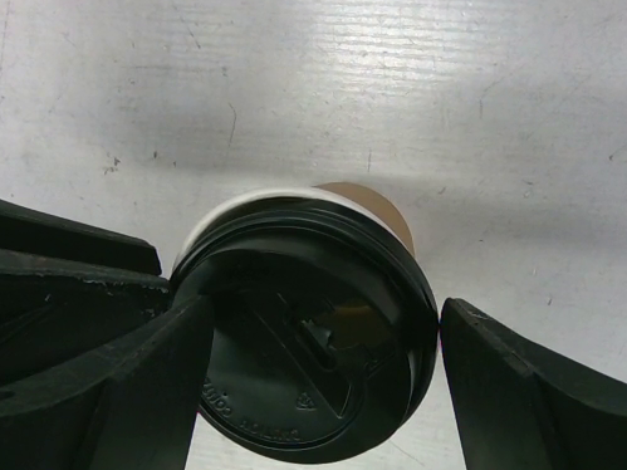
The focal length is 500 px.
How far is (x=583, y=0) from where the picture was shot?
190 mm

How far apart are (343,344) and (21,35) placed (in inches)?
9.30

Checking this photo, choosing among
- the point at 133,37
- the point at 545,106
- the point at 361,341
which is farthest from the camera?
the point at 133,37

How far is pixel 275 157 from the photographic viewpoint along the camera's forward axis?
0.240 metres

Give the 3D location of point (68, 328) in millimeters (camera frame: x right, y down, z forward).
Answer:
(-67, 26, 136)

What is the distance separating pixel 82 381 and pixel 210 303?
6.6 cm

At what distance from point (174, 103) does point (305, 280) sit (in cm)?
15.0

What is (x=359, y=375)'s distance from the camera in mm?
140

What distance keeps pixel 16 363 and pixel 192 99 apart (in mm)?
151

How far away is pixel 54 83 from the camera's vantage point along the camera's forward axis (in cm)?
26.0

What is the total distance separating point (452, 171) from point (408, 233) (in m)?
0.035

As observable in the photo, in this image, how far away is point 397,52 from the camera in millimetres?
214

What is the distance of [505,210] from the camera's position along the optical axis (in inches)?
8.63

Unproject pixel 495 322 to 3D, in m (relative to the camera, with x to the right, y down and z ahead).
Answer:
(0.045, 0.021, 0.118)

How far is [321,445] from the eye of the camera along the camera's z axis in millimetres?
151

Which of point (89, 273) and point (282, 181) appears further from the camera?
point (282, 181)

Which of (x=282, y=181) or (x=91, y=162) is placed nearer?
(x=282, y=181)

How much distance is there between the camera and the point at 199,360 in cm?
13.6

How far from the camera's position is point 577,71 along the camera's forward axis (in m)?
0.197

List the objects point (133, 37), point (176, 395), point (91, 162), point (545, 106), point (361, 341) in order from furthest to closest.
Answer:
point (91, 162) → point (133, 37) → point (545, 106) → point (361, 341) → point (176, 395)

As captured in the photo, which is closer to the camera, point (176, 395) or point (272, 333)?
point (176, 395)

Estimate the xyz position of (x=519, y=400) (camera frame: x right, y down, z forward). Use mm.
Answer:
(37, 29, 86)

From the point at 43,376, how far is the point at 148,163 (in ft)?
0.611
